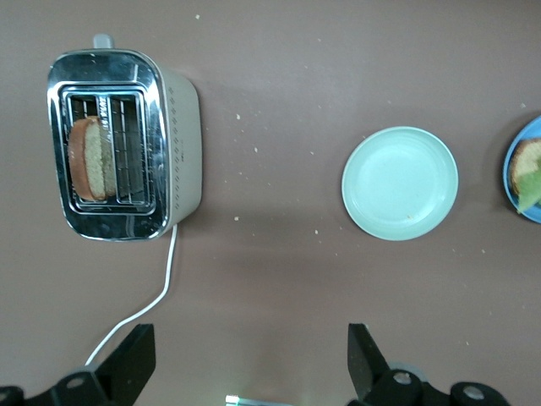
- Does the bread slice seen at x=89, y=144 have a width larger than 2.2 centimeters? Yes or no?
= yes
- The bread slice seen at x=89, y=144 — depth? Answer in cm. Roughly is fine. Just the number.
= 39
- What's the straight distance from the plate seen at x=401, y=173 over to the bread slice seen at x=89, y=144? Answer in cm. Roughly is fine. Just the number.
= 49
- How long do you think the bread slice seen at x=89, y=144 is? Answer in cm. Roughly is fine. Just the number.
= 10
- Looking at the picture, what's the actual width of the plate seen at x=401, y=173? Answer in cm. Roughly is fine. Just the number.
= 20
